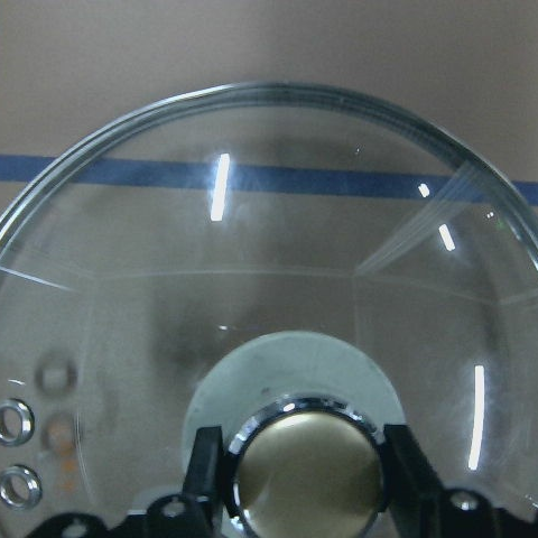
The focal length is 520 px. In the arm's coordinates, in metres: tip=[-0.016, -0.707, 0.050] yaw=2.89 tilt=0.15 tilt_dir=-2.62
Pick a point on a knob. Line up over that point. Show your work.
Knob: pixel (308, 464)
Spot straight below the gripper: (300, 457)
Error right in the image ~ -0.001 m
Error up in the image ~ 0.006 m
Image right, in the arm's axes = (cos(yaw), sin(yaw)) = (cos(2.89), sin(2.89)) = (-0.969, 0.249)
Image up, in the arm's axes = (-sin(yaw), cos(yaw)) = (-0.249, -0.969)
Move = error right * image right + error up * image up = -0.001 * (-0.969, 0.249) + 0.006 * (-0.249, -0.969) = (-0.001, -0.006) m
New position = tip + move = (-0.016, -0.707) + (-0.001, -0.006) = (-0.017, -0.713) m
Distance to move = sqrt((-0.001)**2 + (-0.006)**2) = 0.006 m
Lined up already (within 0.02 m)? 0.006 < 0.02, so yes
